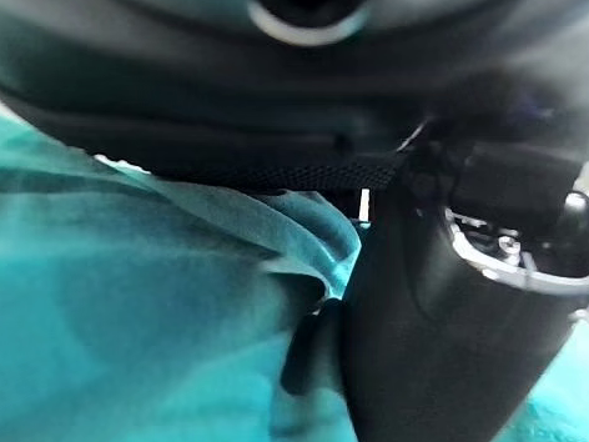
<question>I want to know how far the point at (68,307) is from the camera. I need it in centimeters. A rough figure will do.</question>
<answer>7 cm.</answer>
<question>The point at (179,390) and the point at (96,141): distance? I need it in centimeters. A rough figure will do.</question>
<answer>4 cm.</answer>
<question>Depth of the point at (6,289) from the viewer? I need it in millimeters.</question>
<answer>66 mm.</answer>
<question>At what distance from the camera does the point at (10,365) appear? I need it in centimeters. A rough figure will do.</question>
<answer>6 cm.</answer>
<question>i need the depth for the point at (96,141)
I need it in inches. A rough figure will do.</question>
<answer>3 in.</answer>
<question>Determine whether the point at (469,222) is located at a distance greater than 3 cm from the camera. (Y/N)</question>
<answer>Y.</answer>
